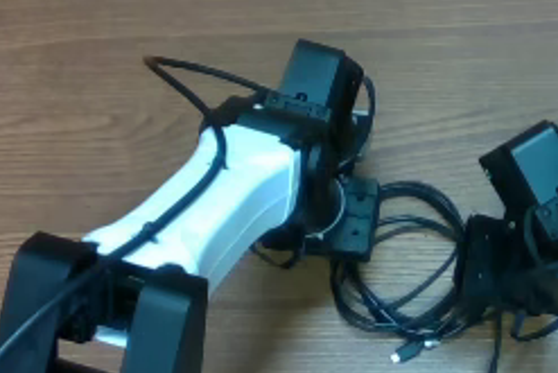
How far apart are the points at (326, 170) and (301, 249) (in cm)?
15.9
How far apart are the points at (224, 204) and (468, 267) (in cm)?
27.2
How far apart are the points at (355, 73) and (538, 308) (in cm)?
23.4
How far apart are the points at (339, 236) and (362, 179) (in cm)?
5.1
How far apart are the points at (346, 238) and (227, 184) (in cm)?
25.7
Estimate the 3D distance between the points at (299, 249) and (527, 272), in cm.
20.1
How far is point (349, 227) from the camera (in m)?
0.849
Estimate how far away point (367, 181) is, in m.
0.856
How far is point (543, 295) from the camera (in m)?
0.774
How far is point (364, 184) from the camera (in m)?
0.856
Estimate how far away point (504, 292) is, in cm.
80.6
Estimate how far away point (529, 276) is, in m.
0.762
